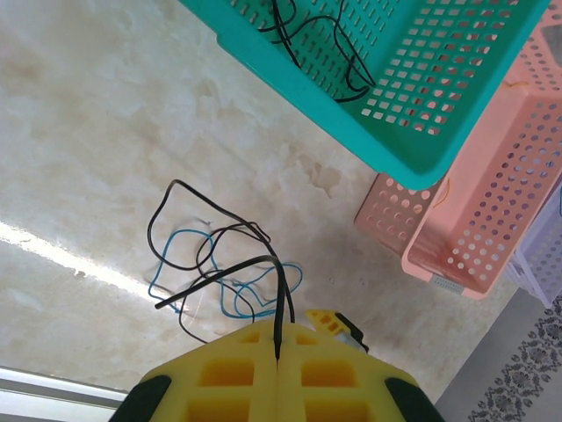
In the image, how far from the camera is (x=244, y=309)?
0.358 m

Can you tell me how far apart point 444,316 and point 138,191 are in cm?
54.1

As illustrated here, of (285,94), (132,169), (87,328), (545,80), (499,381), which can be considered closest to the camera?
(285,94)

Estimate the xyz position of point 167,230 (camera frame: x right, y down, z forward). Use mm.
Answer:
(-90, 14, 287)

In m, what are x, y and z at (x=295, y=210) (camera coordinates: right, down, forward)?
(0.020, -0.003, 0.346)

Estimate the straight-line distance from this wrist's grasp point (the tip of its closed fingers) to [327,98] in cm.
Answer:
14.4

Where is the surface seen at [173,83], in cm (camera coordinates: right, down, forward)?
(-7.4, -9.5, 25.0)

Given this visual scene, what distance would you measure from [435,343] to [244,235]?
46.3cm

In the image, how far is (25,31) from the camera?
20.1 centimetres

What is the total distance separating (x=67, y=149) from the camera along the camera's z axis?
0.761 ft

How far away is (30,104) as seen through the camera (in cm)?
21.4

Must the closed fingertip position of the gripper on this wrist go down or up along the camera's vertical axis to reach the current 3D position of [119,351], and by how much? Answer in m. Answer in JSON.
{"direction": "down", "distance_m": 0.087}

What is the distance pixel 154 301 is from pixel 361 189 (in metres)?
0.239

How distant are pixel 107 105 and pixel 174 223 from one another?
103 mm

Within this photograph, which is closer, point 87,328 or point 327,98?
point 327,98

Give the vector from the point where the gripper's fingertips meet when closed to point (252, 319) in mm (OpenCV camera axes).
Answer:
(-25, 78, 274)

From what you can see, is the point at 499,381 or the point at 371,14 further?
the point at 499,381

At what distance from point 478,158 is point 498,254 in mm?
130

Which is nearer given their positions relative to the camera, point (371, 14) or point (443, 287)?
point (371, 14)

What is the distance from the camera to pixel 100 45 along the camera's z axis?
0.221 meters

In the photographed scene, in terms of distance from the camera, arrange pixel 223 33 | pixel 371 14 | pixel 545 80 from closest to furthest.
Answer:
pixel 223 33, pixel 371 14, pixel 545 80

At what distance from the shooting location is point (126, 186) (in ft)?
0.850

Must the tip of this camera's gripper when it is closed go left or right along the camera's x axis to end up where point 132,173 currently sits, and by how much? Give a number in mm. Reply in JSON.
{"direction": "left", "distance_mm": 108}

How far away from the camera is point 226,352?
0.074 m

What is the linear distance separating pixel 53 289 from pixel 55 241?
0.040 m

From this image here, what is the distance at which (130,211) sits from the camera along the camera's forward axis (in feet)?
0.875

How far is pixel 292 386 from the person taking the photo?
0.062m
